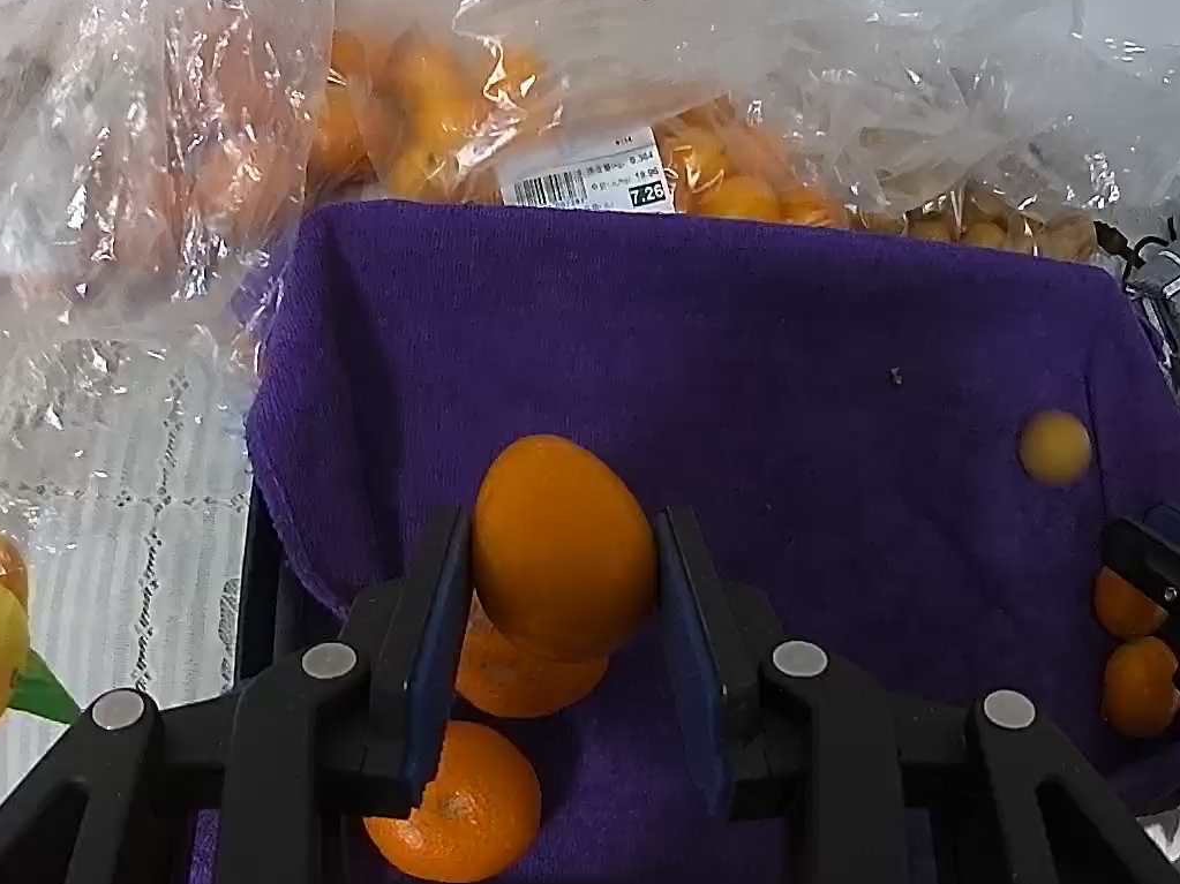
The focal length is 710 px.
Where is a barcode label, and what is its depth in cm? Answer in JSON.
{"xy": [614, 172], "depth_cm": 24.0}
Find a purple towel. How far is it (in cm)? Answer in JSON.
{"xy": [837, 397], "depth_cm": 23.1}
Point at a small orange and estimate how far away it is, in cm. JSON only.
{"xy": [472, 823], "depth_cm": 12.3}
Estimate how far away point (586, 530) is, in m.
0.109
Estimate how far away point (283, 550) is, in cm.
15.4
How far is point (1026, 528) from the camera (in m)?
0.209
